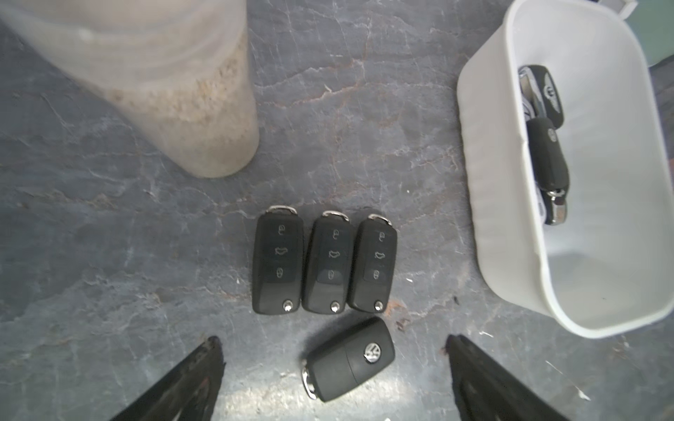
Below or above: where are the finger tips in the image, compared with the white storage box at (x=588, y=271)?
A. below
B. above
A
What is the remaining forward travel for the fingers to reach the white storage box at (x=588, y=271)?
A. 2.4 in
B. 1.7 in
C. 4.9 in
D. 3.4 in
C
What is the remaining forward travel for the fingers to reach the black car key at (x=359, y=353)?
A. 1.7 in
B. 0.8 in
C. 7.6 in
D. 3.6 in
A
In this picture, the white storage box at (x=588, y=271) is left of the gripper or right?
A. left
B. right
B
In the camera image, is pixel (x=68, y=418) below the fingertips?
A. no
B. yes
B
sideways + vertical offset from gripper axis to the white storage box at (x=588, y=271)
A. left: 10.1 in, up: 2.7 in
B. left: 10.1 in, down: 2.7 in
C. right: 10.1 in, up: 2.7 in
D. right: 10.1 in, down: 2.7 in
D
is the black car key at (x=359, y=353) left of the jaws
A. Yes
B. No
B
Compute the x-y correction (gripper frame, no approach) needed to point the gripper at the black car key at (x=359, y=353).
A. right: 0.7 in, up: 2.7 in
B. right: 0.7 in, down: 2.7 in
B
